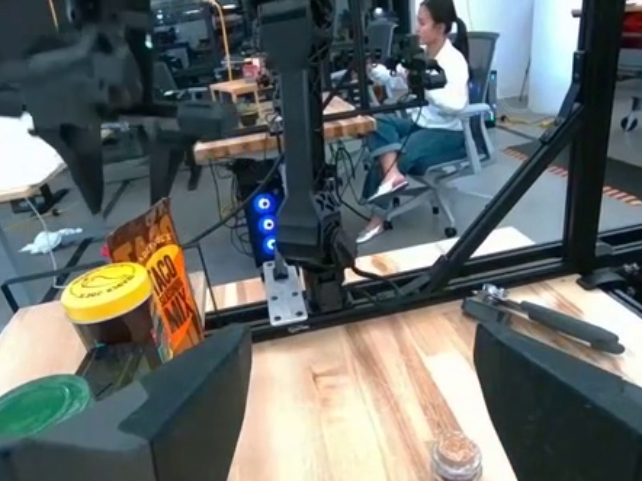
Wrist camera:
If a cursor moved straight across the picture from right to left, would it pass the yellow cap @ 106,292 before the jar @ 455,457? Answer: No
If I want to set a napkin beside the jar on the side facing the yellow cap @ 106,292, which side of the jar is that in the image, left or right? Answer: Left
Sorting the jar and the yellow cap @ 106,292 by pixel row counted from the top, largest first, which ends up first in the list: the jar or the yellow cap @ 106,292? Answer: The jar
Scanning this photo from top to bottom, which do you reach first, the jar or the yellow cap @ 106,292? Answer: The yellow cap
